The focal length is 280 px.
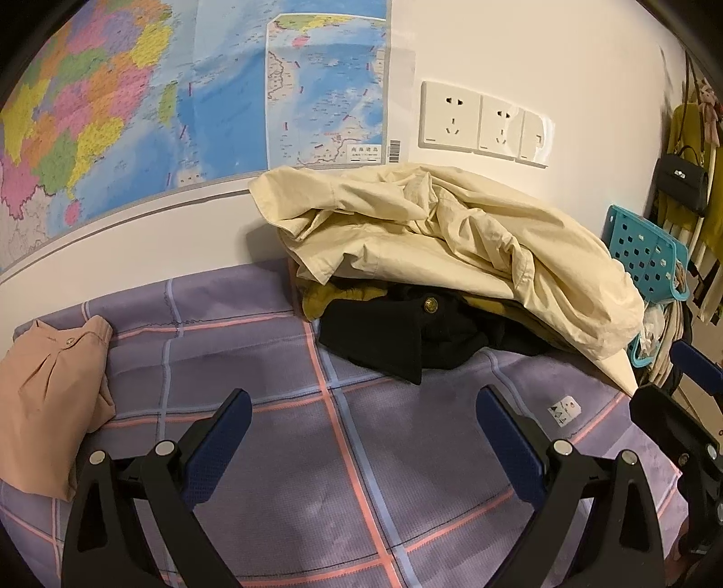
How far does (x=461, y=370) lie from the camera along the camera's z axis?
0.274m

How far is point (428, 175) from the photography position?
29.3 centimetres

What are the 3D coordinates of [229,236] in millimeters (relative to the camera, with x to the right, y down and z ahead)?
(-176, -91, 327)

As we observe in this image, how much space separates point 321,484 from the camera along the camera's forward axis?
18.2 cm

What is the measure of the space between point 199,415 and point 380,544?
0.197m

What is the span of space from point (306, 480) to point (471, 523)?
13.1 centimetres

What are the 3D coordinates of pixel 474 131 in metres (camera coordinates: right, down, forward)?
(0.155, -0.244, 0.313)

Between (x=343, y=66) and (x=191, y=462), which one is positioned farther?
(x=343, y=66)

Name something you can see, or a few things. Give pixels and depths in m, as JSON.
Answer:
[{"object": "black garment", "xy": [388, 334], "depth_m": 0.261}, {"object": "purple checked bed sheet", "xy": [361, 474], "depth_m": 0.190}, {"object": "big crumpled cream cloth jacket", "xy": [452, 244], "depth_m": 0.280}]

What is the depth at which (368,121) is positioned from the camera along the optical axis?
28.5 cm

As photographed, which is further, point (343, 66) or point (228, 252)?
point (228, 252)

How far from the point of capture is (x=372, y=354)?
0.269m

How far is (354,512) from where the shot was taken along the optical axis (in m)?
0.165

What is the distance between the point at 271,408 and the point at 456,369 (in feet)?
0.620

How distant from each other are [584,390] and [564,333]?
0.087 meters

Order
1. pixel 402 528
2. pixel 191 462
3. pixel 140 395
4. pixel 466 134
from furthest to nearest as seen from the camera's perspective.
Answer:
pixel 466 134 > pixel 140 395 > pixel 402 528 > pixel 191 462

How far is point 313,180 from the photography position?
22.0 cm

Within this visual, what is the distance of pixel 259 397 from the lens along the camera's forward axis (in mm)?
244
